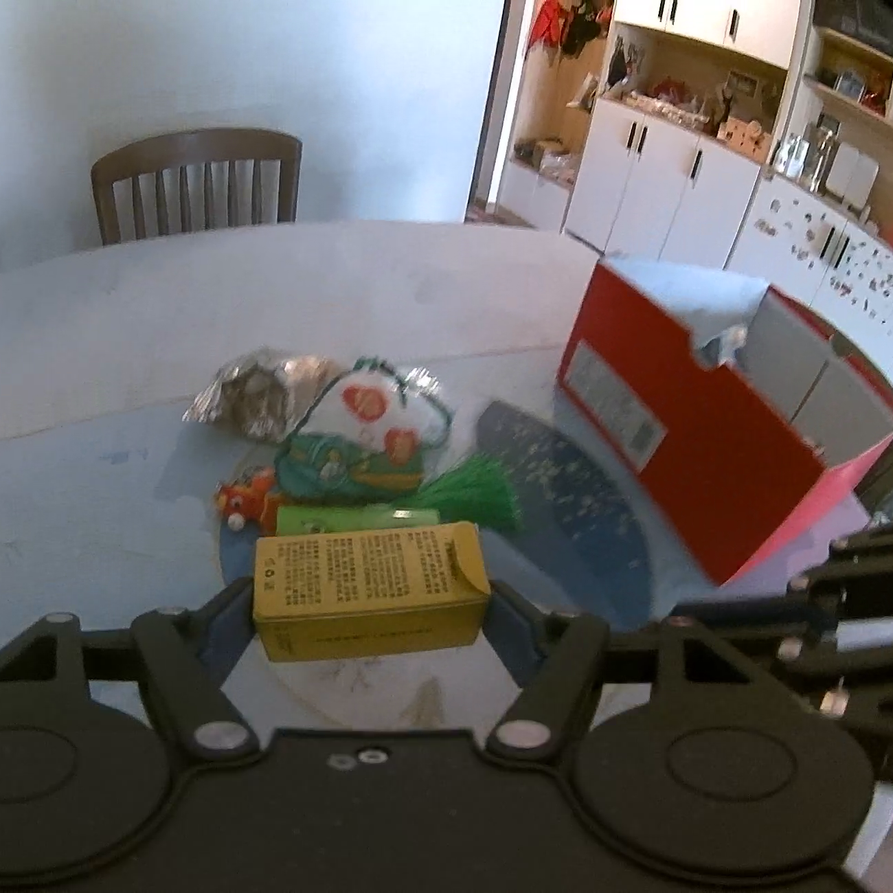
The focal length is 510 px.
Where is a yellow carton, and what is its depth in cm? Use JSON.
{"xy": [360, 593], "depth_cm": 12.3}
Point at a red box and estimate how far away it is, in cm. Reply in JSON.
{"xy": [746, 450], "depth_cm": 21.5}
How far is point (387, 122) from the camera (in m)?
1.012
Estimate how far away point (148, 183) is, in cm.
82.4
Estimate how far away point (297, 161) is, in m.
0.881
